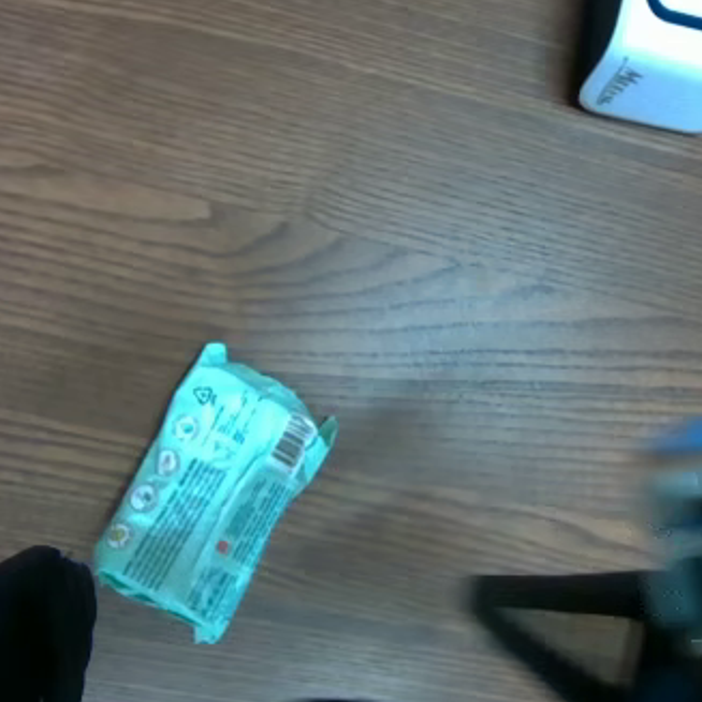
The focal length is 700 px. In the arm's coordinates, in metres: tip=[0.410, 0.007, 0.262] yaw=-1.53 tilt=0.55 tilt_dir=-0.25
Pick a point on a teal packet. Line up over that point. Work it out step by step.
Teal packet: pixel (239, 451)
Going straight down, the gripper lands at: (315, 450)
Offset right in the picture ≈ -0.036 m
Offset up in the picture ≈ -0.001 m
Picture right, in the arm's axes = (cos(yaw), sin(yaw)) = (cos(-1.53), sin(-1.53)) = (0.041, -0.999)
Picture up, in the arm's axes = (-sin(yaw), cos(yaw)) = (0.999, 0.041)
Move = offset right × picture right + offset up × picture up = -0.036 × (0.041, -0.999) + (-0.001) × (0.999, 0.041) = (-0.002, 0.036) m
Goal = tip + move = (0.410, 0.007) + (-0.002, 0.036) = (0.408, 0.043) m
Length of the move = √((-0.002)² + 0.036²) = 0.036 m
Lined up already (within 0.02 m)? 0.036 ≥ 0.02, so no
